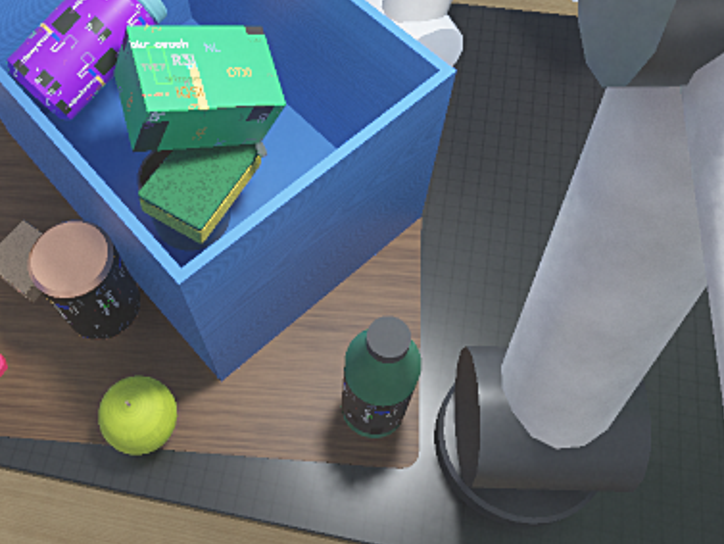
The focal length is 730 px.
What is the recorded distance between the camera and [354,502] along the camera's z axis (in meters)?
0.633

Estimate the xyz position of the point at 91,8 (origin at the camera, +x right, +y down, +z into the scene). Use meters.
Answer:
(-0.216, -0.210, 0.563)

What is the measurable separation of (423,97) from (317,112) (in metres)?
0.235

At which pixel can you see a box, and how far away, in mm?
(196,87), 556 mm

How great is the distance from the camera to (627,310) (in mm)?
396

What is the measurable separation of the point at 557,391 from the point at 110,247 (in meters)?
0.371

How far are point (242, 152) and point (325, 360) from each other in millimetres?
205

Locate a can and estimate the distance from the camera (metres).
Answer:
[85, 279], 0.588 metres

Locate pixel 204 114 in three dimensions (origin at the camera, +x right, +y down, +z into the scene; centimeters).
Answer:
(-12.3, -12.3, 56.1)

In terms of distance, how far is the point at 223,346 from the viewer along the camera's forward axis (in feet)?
2.006

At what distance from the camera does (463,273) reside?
730 millimetres

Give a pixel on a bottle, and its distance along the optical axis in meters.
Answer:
(379, 377), 0.527 meters

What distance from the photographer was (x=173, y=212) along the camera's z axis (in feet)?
2.012

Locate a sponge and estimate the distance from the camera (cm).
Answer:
(198,187), 62.8 cm

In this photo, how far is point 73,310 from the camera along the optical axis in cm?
60.9

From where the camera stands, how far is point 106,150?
76.9cm

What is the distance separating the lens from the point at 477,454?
20.96 inches
